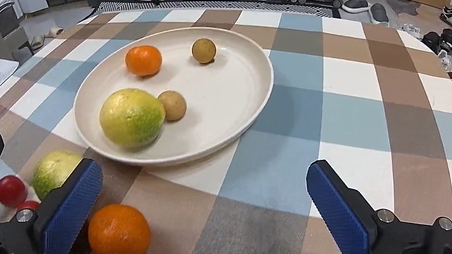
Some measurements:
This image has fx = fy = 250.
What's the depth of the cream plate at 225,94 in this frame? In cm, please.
24.7 centimeters
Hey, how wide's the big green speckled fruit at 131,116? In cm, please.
5.0 centimeters
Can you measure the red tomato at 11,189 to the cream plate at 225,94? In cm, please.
22.6 centimeters
